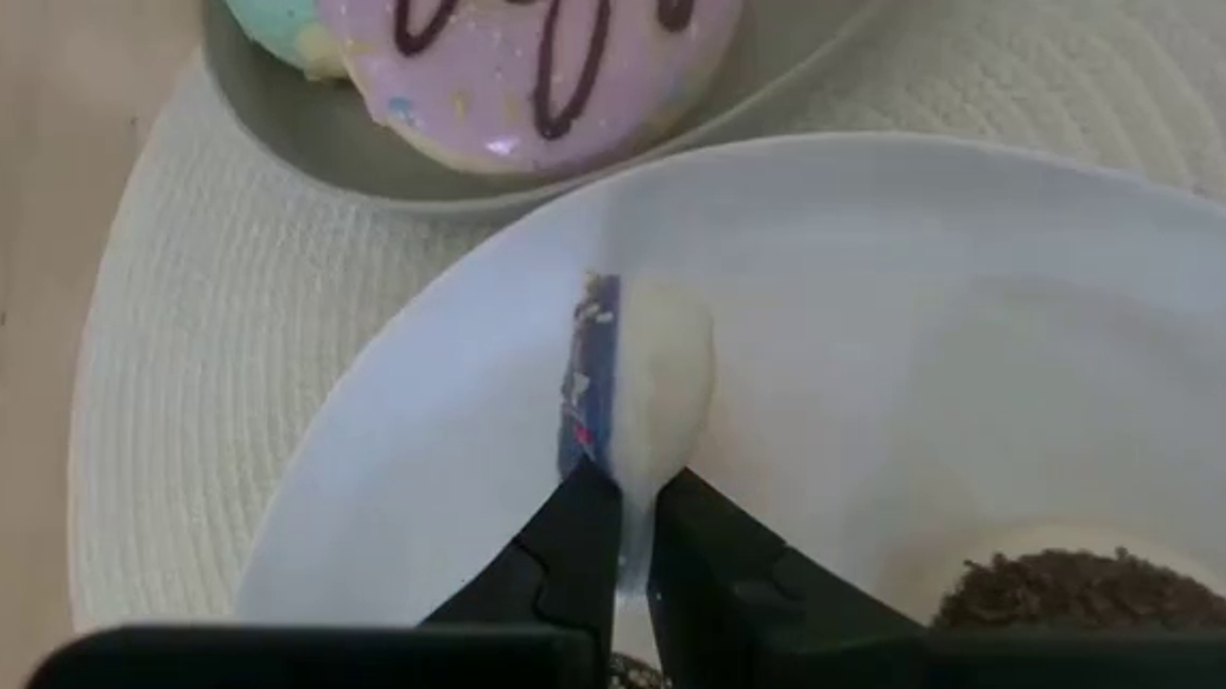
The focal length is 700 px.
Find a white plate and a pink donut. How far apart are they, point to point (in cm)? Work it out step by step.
White plate: at (978, 298), depth ≈ 11.4 cm
Pink donut: at (520, 86), depth ≈ 12.5 cm
Offset in the image plane ≈ 8.5 cm
Depth offset = 12.5 - 11.4 = 1.1 cm
Straight-line distance = √(offset in the image plane² + depth offset²) = √(8.5² + 1.1²) = 8.6 cm
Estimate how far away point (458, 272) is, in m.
0.13
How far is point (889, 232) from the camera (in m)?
0.12
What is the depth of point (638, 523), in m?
0.10
